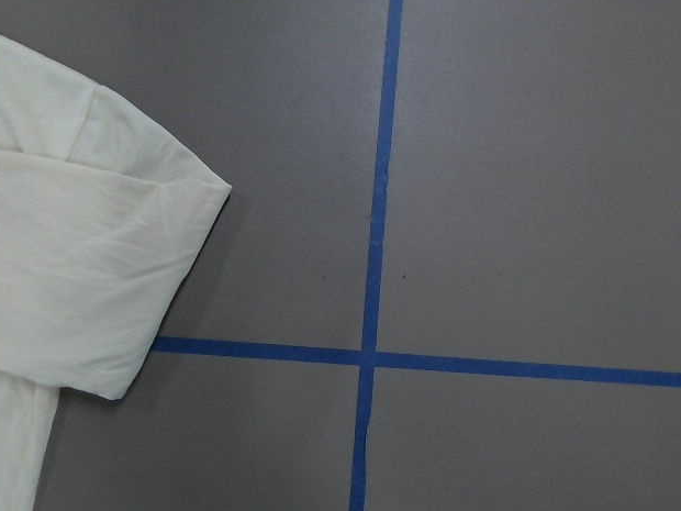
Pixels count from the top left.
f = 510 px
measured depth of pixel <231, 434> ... 12.8in.
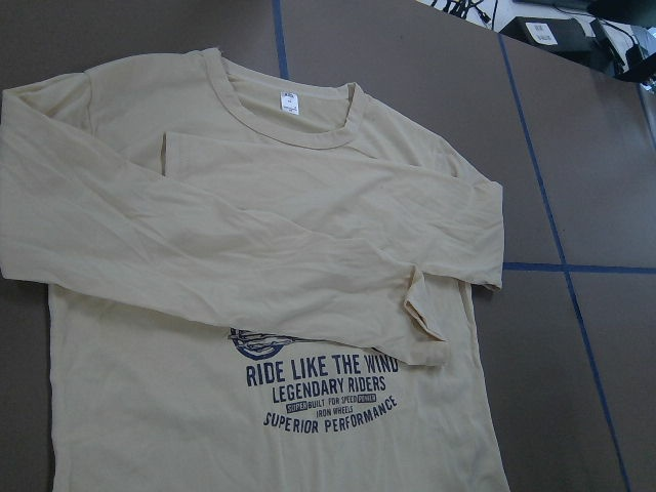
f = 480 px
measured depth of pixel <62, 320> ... 13.2in.
